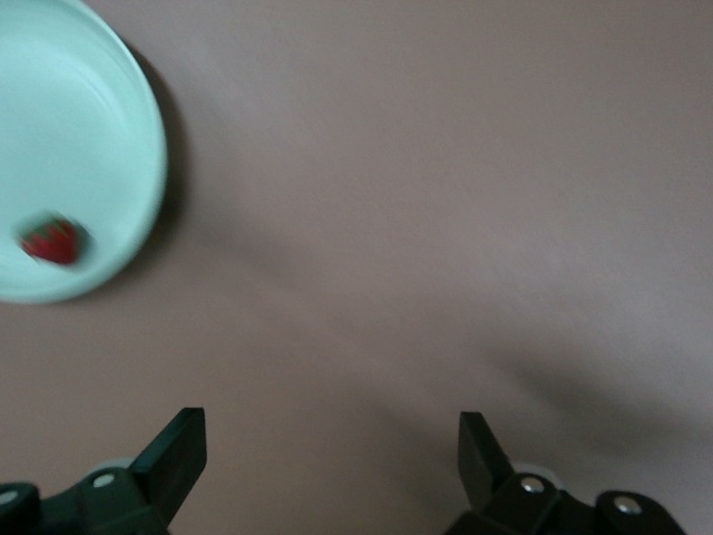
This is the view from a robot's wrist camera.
The pale mint-green plate at (78, 124) appears at a camera distance of 28.8 centimetres.
Between pixel (499, 488) and pixel (107, 159), the object deeper in the scene is pixel (107, 159).
Measured from the camera, pixel (237, 476) sits behind pixel (85, 44) by 5.6 centimetres.
In camera coordinates, pixel (318, 214) has a depth of 30.3 centimetres.
The pale mint-green plate at (78, 124) and pixel (107, 159) are 3.0 centimetres apart.
The distance from the camera to pixel (389, 214) is 30.3 centimetres.
